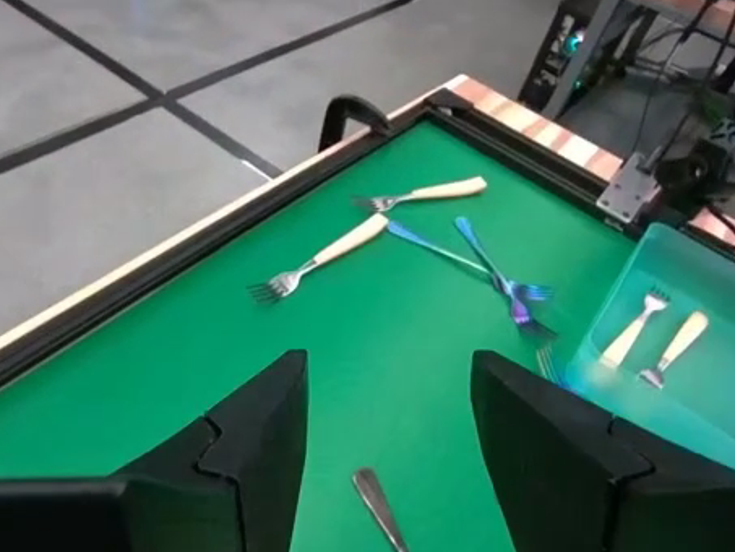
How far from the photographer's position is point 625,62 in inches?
100.85

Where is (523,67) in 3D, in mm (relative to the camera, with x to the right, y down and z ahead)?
(848, -1139, 2919)

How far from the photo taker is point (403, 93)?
2.501m

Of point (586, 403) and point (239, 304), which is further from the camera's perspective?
point (239, 304)

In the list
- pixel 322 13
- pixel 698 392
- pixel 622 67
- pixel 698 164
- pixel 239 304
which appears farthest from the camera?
pixel 322 13

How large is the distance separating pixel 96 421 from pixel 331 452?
0.192 meters

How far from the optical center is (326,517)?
15.72 inches

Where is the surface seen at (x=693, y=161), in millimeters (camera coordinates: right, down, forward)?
(387, -136, 641)

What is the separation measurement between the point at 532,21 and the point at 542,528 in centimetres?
379.1

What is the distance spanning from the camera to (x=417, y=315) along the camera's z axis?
0.550m

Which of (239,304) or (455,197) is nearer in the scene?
(239,304)

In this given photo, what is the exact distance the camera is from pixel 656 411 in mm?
477

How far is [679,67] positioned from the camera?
2.680 metres

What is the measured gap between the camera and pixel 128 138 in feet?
6.248

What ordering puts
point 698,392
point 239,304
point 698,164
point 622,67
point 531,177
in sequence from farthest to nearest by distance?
point 622,67 → point 531,177 → point 698,164 → point 698,392 → point 239,304

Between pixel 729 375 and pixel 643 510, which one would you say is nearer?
pixel 643 510

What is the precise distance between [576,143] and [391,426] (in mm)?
600

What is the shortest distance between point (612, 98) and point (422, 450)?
2.516 metres

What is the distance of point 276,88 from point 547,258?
1.958 m

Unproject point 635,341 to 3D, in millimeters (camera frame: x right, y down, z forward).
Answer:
(292, 72, 585)

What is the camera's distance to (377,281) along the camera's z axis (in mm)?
570

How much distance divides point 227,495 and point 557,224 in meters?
0.703

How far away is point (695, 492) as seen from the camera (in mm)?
50
